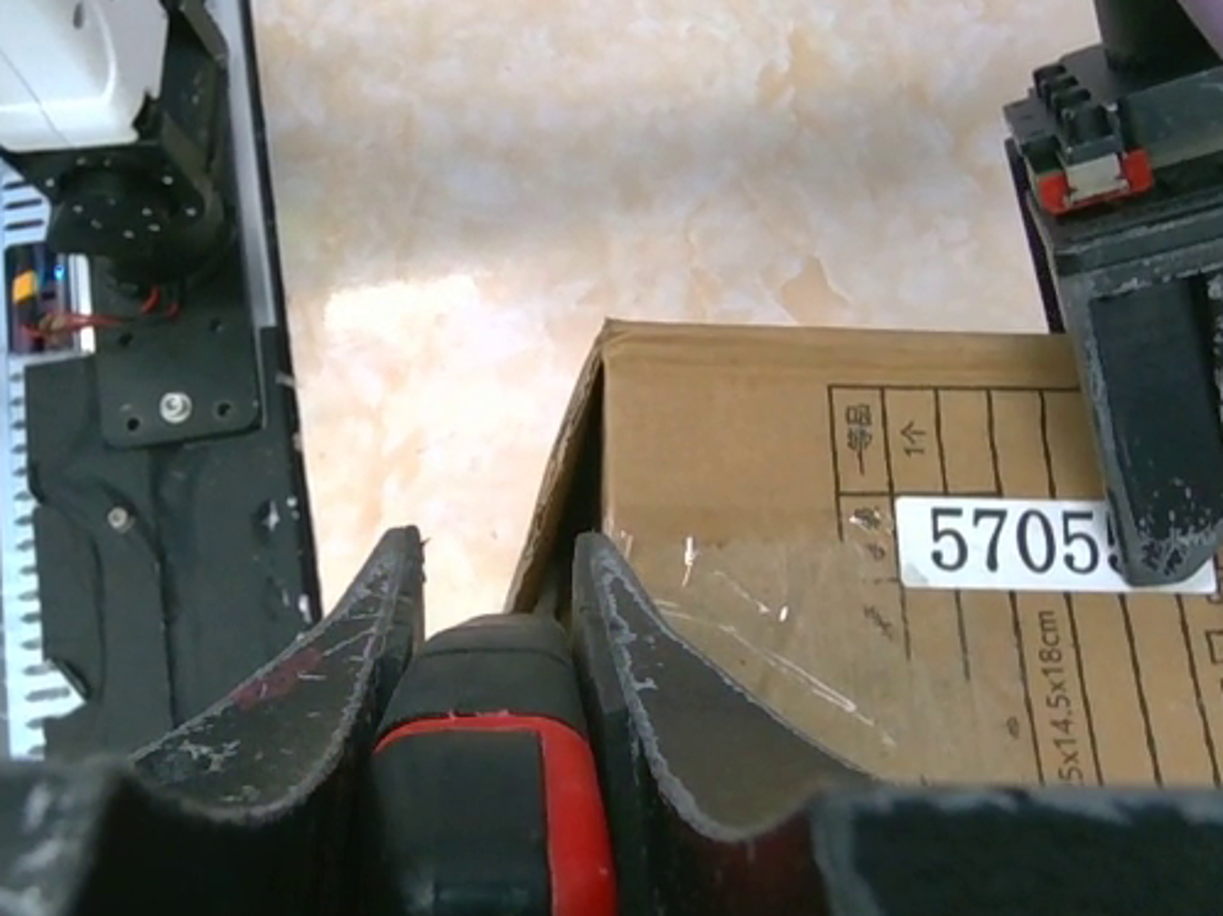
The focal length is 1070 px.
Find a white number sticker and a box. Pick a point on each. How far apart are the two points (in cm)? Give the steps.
White number sticker: at (983, 543), depth ≈ 22.7 cm
Box: at (757, 440), depth ≈ 23.1 cm
Offset across the image ≈ 5.3 cm
Depth offset = 23.1 − 22.7 = 0.4 cm
Distance = √(offset across the image² + depth offset²) = √(5.3² + 0.4²) = 5.3 cm
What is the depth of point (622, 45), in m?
0.532
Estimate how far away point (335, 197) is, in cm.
50.8
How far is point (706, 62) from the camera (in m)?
0.530
